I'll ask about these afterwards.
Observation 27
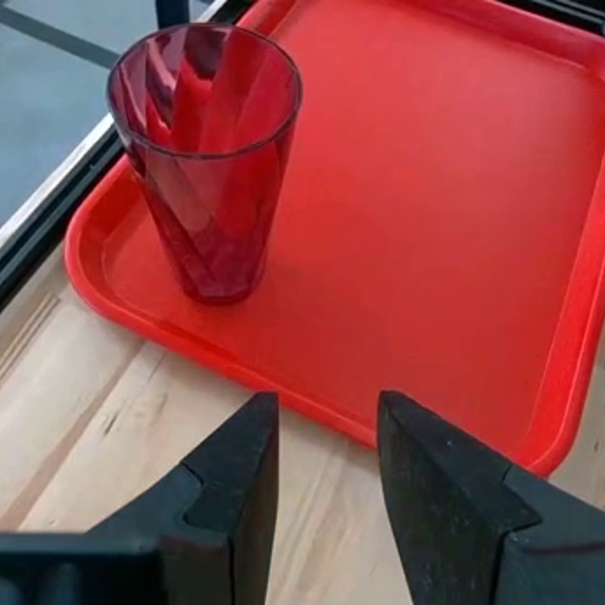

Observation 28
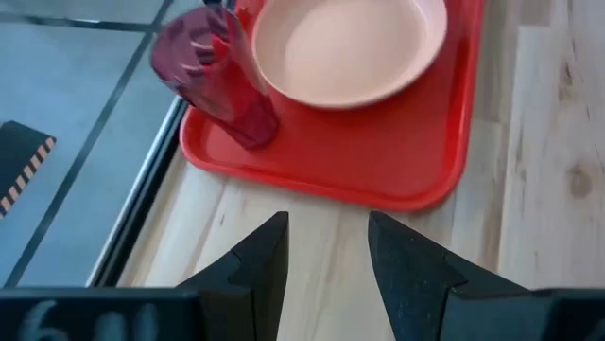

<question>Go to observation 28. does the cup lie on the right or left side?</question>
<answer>left</answer>
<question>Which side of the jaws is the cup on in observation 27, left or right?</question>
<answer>left</answer>
